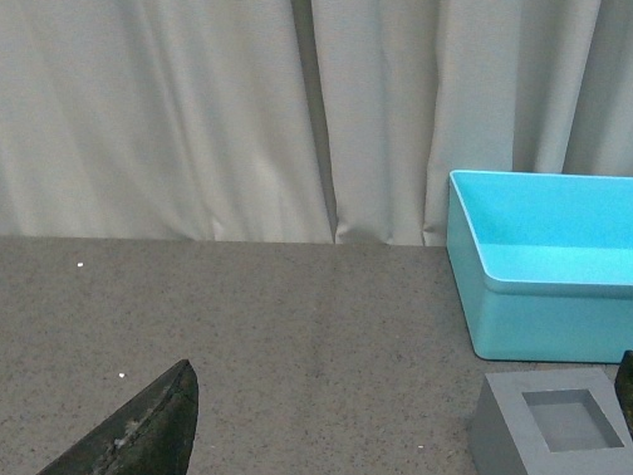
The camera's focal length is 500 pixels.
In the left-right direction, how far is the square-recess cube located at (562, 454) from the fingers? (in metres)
It's 0.117 metres to the right.
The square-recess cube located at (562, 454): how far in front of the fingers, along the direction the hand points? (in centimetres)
It's 13.1 centimetres.
